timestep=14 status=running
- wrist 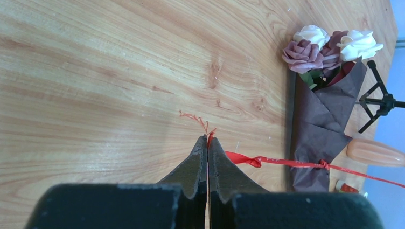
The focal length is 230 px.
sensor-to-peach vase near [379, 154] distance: 52 centimeters
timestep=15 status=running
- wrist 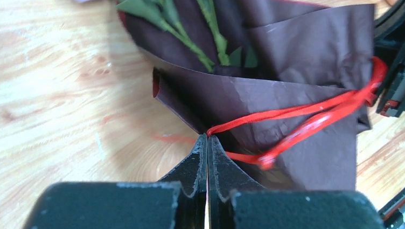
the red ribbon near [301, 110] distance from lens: 13 centimeters
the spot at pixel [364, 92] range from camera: 14 centimeters
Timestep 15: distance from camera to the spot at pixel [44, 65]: 18 centimeters
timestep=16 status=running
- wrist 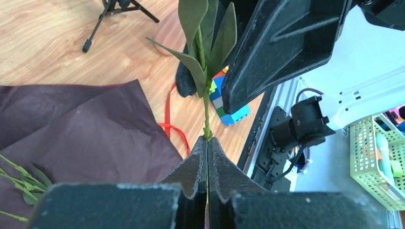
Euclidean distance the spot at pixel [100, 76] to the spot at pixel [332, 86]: 69 centimeters
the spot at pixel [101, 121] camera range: 33 centimeters
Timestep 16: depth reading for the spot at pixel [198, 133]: 46 centimeters
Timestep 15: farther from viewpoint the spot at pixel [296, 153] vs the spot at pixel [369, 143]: The spot at pixel [369, 143]
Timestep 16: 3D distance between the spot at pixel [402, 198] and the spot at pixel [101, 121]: 79 centimeters
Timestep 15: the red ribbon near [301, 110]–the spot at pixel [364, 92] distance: 4 centimeters
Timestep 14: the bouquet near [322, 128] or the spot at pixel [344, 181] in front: The bouquet near [322, 128]
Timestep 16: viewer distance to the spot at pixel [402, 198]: 63 centimeters
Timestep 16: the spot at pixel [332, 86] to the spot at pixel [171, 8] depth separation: 17 centimeters
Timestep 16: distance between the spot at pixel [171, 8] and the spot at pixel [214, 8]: 52 centimeters
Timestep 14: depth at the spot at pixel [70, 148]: 16 centimeters
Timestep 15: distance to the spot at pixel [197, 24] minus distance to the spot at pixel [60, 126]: 3 centimeters
